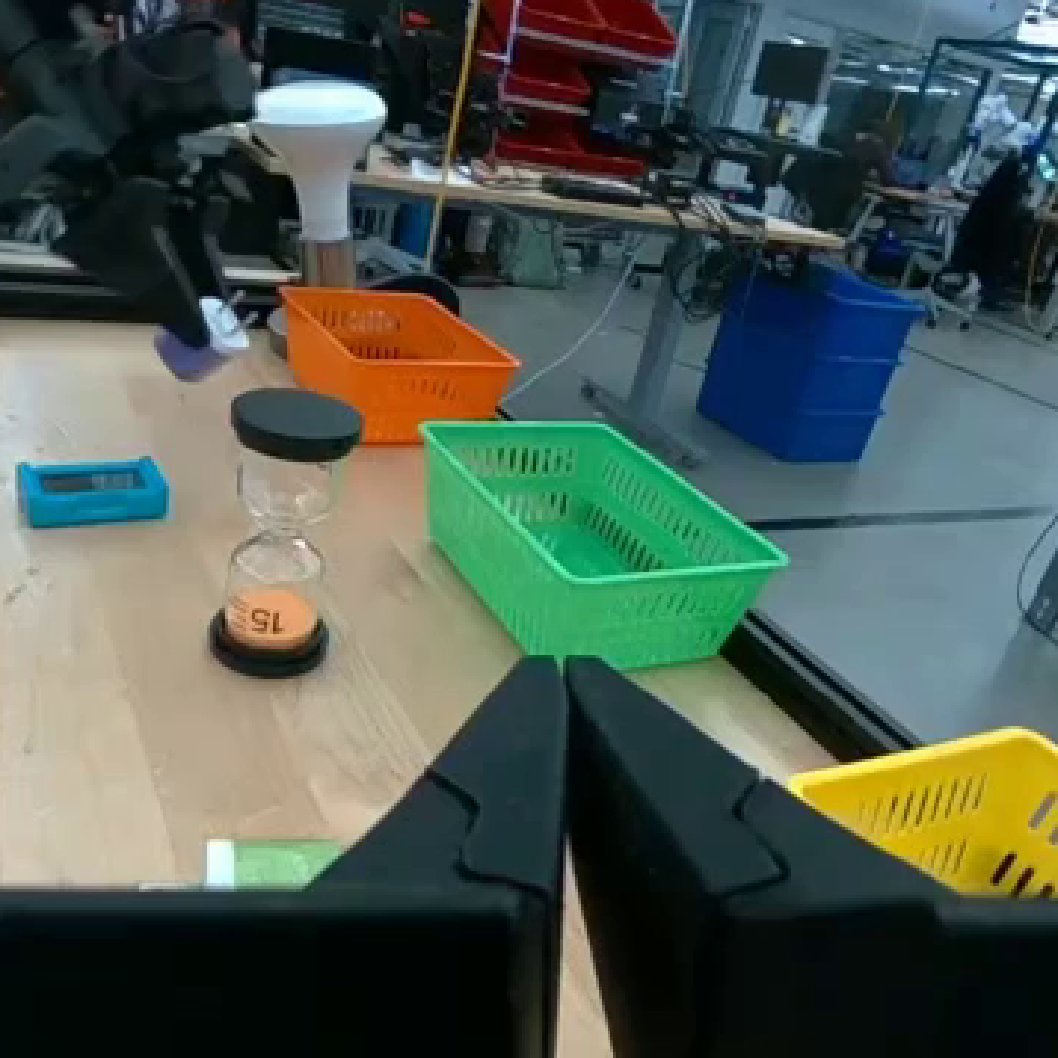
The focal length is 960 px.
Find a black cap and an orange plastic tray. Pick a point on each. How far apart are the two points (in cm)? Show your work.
Black cap: at (297, 425), depth: about 33.6 cm
Orange plastic tray: at (443, 380), depth: about 59.1 cm
Offset in the image plane: about 7.2 cm
Depth offset = 59.1 - 33.6 = 25.5 cm
Straight-line distance = sqrt(offset in the image plane^2 + depth offset^2) = sqrt(7.2^2 + 25.5^2) = 26.5 cm
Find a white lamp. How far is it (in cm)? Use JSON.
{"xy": [318, 122], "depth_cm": 64.4}
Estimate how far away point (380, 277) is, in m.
0.810
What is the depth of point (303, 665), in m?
0.381
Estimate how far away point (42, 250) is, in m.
0.777
